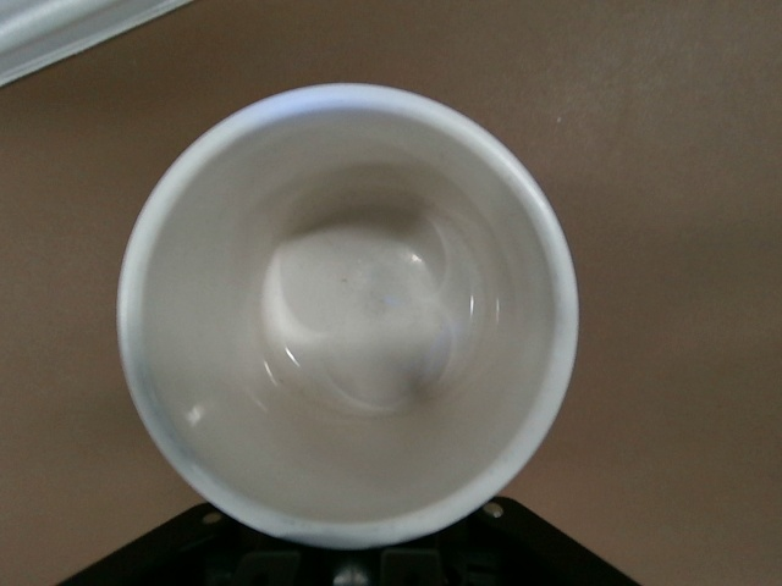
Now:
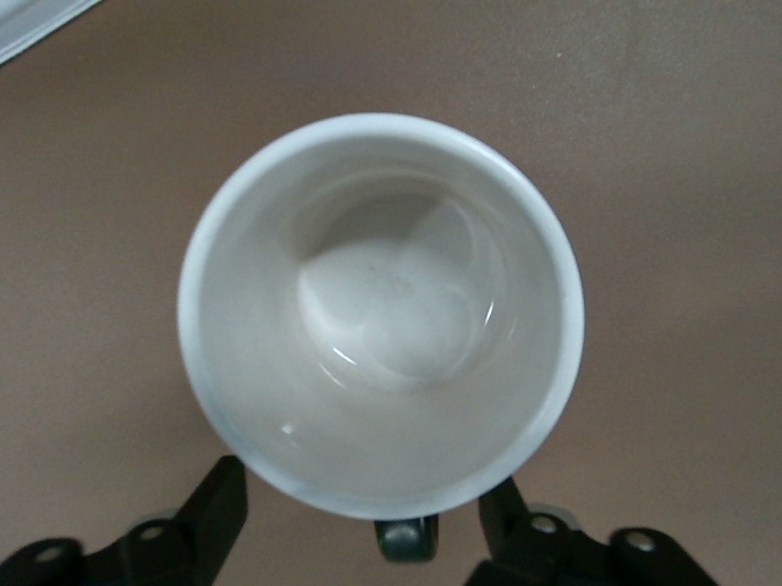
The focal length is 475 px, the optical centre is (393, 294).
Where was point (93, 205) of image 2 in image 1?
[127, 195]
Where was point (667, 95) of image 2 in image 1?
[648, 167]
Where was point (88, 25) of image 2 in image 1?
[145, 35]
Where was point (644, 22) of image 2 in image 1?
[636, 102]
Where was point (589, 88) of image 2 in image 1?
[582, 152]
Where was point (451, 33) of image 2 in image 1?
[468, 87]
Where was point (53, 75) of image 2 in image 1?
[106, 74]
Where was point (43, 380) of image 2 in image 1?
[60, 347]
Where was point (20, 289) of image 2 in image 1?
[50, 263]
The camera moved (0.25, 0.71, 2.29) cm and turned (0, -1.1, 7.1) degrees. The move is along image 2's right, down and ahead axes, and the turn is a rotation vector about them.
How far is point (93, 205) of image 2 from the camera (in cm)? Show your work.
Same point in image 1: (127, 195)
Lens distortion: small
Without the rotation = (127, 195) rotated by (0, 1.1, -7.1) degrees = (129, 229)
Parallax in x = 129 - 93 = 36 px
Pixels from centre = 129 - 393 = -264 px
Depth = (focal length * move right - pixels from centre * move ahead) / parallax = (475 * 0.25 - (-264) * 2.29) / 36 = (118.75 - (-604.56)) / 36 = 723.31 / 36 = 20.1 cm
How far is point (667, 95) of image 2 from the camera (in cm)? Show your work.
Same point in image 1: (648, 167)
Lens distortion: small
Without the rotation = (648, 167) rotated by (0, 1.1, -7.1) degrees = (642, 134)
Parallax in y = 134 - 95 = 39 px
Pixels from centre = 134 - 294 = -160 px
Depth = (focal length * move down - pixels from centre * move ahead) / parallax = (475 * 0.71 - (-160) * 2.29) / 39 = (337.25 - (-366.4)) / 39 = 703.65 / 39 = 18.0 cm
